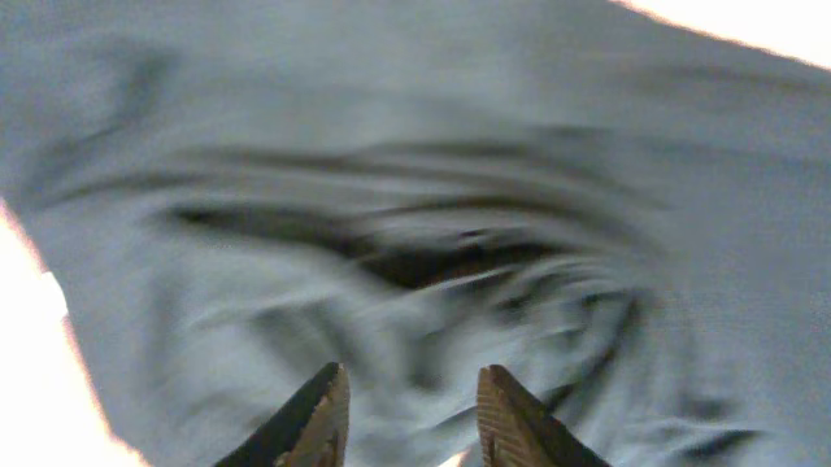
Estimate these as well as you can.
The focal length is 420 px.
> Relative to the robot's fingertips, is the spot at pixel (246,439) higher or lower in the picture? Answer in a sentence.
In the picture, the spot at pixel (246,439) appears lower than the robot's fingertips.
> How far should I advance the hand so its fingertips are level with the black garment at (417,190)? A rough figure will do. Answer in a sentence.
Along the tool axis, the black garment at (417,190) sits beyond the tool tip by 10 cm.
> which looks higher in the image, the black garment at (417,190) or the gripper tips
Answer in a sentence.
The black garment at (417,190) is higher in the image.
